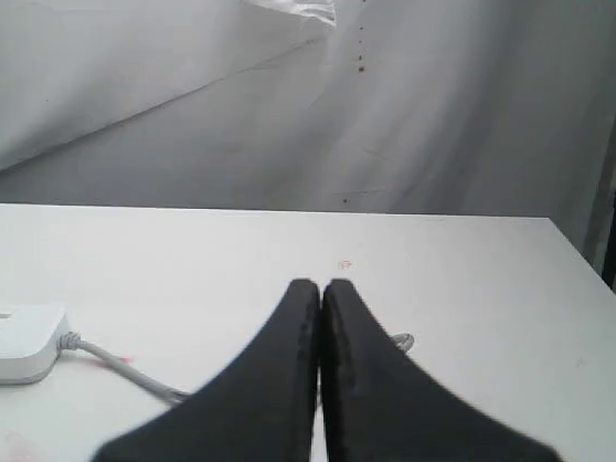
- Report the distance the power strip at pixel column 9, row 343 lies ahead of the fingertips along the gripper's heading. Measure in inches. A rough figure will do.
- 10 inches.
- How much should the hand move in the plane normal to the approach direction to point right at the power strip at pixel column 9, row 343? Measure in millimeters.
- Left by 229 millimeters / down by 177 millimeters.
